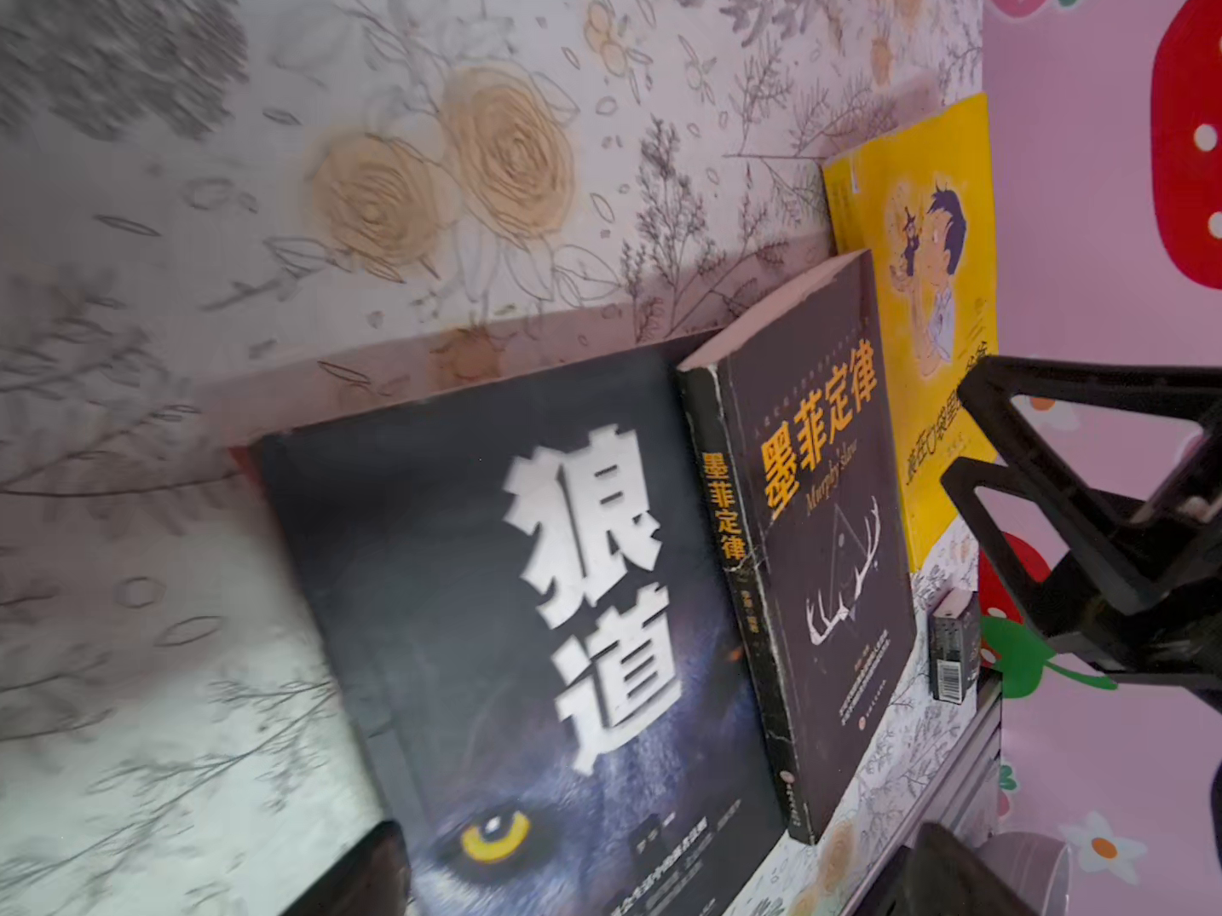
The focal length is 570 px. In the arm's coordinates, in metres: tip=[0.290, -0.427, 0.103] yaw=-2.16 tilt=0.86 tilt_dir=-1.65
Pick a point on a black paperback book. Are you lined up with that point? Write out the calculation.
Black paperback book: pixel (494, 523)
Where the gripper would land, going straight down: (465, 716)
Error right in the image: about 0.009 m
Error up in the image: about 0.046 m
Image right, in the arm's axes = (cos(yaw), sin(yaw)) = (cos(-2.16), sin(-2.16)) = (-0.556, -0.831)
Image up, in the arm's axes = (-sin(yaw), cos(yaw)) = (0.831, -0.556)
Move = error right * image right + error up * image up = 0.009 * (-0.556, -0.831) + 0.046 * (0.831, -0.556) = (0.033, -0.033) m
Goal = tip + move = (0.290, -0.427) + (0.033, -0.033) = (0.323, -0.460) m
Distance to move = sqrt(0.033^2 + (-0.033)^2) = 0.047 m
Lined up (within 0.02 m)? 0.047 >= 0.02, so no
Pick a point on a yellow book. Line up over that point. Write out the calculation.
Yellow book: pixel (909, 186)
Where the gripper would land, going straight down: (465, 716)
Error right in the image: about 0.231 m
Error up in the image: about 0.187 m
Image right, in the arm's axes = (cos(yaw), sin(yaw)) = (cos(-2.16), sin(-2.16)) = (-0.556, -0.831)
Image up, in the arm's axes = (-sin(yaw), cos(yaw)) = (0.831, -0.556)
Move = error right * image right + error up * image up = 0.231 * (-0.556, -0.831) + 0.187 * (0.831, -0.556) = (0.027, -0.296) m
Goal = tip + move = (0.290, -0.427) + (0.027, -0.296) = (0.317, -0.723) m
Distance to move = sqrt(0.027^2 + (-0.296)^2) = 0.297 m
Lined up to begin with (within 0.02 m)? 0.297 >= 0.02, so no
